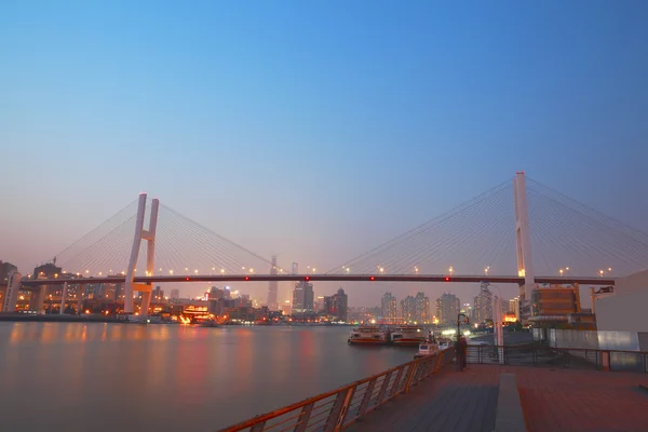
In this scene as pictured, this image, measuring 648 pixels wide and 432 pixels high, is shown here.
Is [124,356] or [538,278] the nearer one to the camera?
[124,356]

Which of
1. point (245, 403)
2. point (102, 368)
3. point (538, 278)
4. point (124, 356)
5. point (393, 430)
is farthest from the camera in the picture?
point (538, 278)

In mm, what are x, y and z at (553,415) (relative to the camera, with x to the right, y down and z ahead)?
(4949, 4297, 10250)

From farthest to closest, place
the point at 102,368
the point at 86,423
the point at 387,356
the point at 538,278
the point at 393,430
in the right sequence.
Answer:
the point at 538,278, the point at 387,356, the point at 102,368, the point at 86,423, the point at 393,430

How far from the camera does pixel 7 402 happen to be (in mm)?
22625

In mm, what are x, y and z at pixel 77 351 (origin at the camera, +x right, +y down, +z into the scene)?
(-25343, 13919, 48812)

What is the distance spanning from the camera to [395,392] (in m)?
12.4

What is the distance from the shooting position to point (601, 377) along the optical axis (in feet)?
56.2

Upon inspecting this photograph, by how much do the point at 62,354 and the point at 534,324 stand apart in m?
67.6

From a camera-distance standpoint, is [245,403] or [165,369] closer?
[245,403]

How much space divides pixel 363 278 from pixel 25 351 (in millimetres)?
47123

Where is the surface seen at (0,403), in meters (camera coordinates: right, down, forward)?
(-15.23, 8.82, 22.38)

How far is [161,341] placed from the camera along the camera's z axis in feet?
227

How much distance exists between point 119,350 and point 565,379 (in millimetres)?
47043

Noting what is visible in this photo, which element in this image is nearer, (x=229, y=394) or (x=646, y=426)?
(x=646, y=426)

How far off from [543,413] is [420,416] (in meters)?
2.74

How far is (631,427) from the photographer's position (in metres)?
9.21

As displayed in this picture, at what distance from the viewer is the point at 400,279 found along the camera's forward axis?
2995 inches

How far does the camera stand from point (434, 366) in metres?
18.3

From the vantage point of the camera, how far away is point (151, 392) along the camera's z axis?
25828 mm

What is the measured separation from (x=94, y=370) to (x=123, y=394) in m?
11.5

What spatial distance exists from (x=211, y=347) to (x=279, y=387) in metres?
36.8

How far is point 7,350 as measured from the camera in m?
47.7
